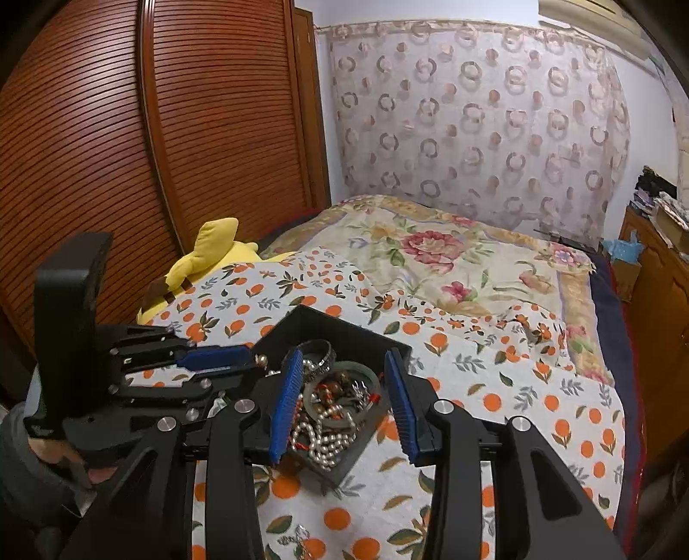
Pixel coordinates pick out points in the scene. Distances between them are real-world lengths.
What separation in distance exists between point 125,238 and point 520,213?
7.312 ft

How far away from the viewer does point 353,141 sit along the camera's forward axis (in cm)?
194.0

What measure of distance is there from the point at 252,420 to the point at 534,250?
1266 mm

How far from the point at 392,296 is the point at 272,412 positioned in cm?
67.1

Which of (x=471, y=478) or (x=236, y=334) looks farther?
(x=236, y=334)

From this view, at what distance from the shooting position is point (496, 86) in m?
1.14

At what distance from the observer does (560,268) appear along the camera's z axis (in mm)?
831

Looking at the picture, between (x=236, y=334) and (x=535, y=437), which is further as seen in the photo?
(x=236, y=334)

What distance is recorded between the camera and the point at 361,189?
217.1 cm

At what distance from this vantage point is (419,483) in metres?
0.17

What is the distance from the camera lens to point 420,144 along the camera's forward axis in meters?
1.69

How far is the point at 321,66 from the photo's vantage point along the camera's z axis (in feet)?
5.13

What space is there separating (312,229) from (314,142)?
2.026ft

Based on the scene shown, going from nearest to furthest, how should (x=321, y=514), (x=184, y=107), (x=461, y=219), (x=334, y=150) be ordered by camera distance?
1. (x=321, y=514)
2. (x=184, y=107)
3. (x=461, y=219)
4. (x=334, y=150)

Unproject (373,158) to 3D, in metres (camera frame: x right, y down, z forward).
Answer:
(0.247, -1.067, 1.950)

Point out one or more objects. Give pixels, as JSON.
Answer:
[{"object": "greenish bangle", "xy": [366, 371]}]

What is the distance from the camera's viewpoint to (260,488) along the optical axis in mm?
176

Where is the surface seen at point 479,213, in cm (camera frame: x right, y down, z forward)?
(102.6, -58.5, 174.8)
